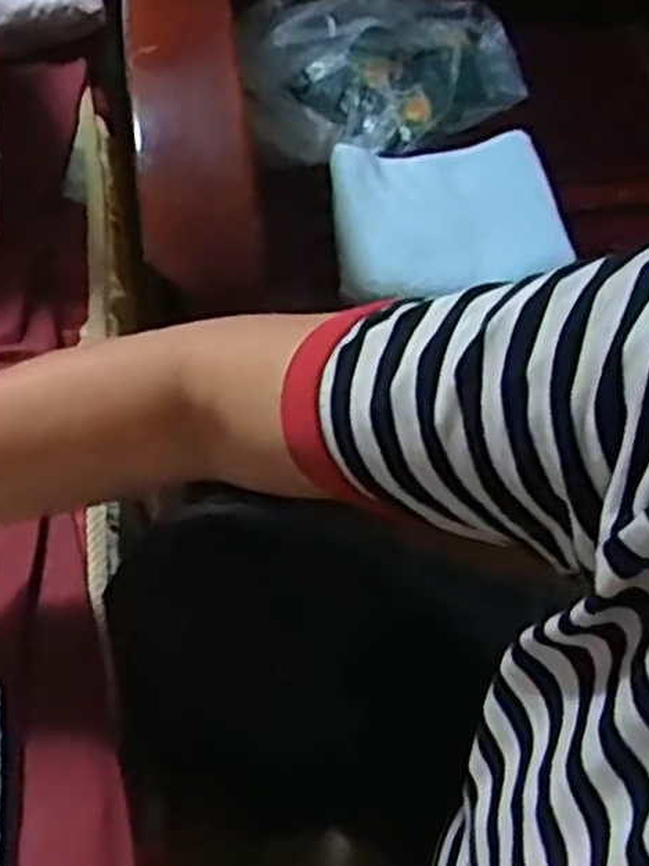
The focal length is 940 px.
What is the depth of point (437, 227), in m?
0.78
